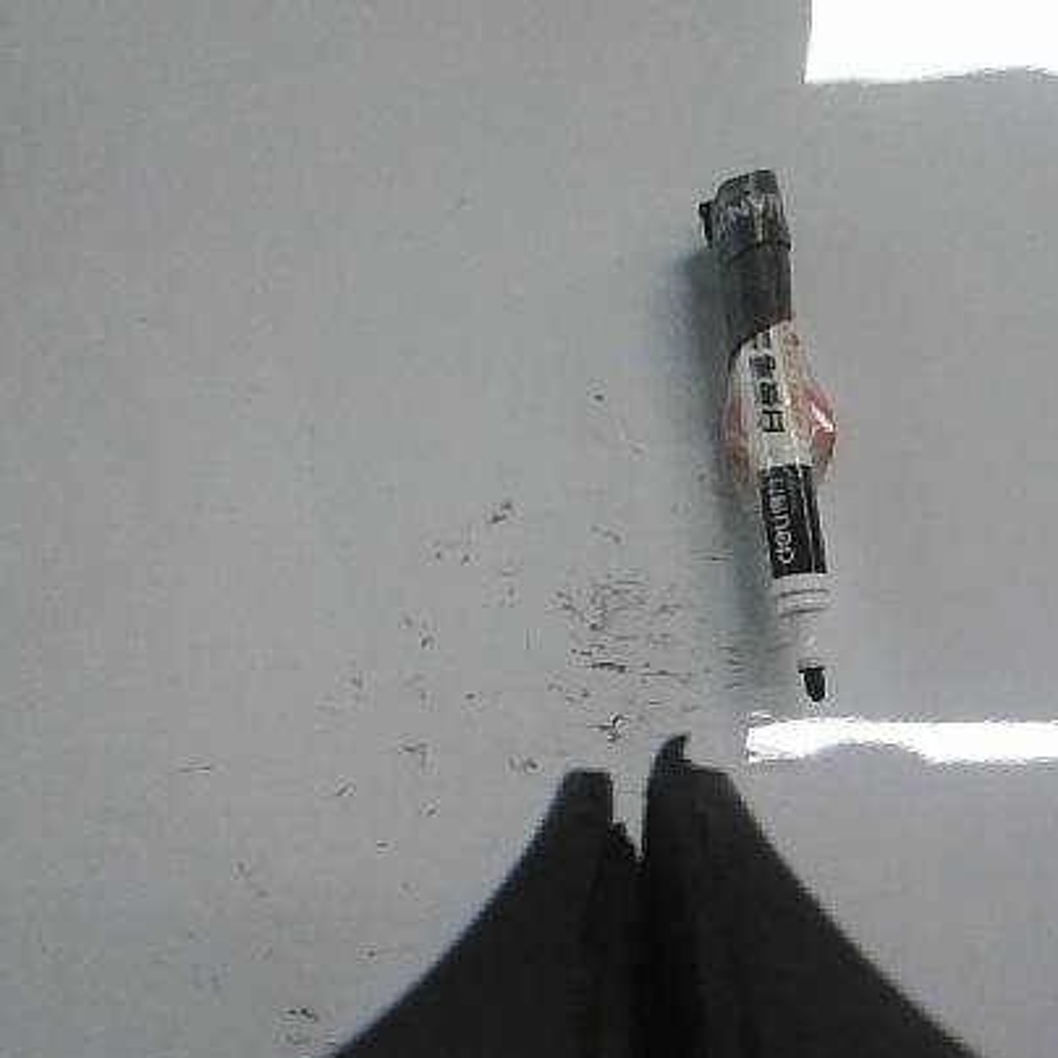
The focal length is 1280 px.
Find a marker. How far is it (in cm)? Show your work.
Position in the image: (781, 433)
Edge pixels: (723, 184), (821, 623)
Size in pixels = √((821 − 723)² + (623 − 184)²) = 450 px
Actual size ≈ 11.7 cm
Distance = focal length × actual size ÷ size in pixels = 1280 × 11.7 ÷ 450 = 33.3 cm
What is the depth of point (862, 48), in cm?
36.9
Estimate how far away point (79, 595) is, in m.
0.34
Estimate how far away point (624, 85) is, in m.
0.37
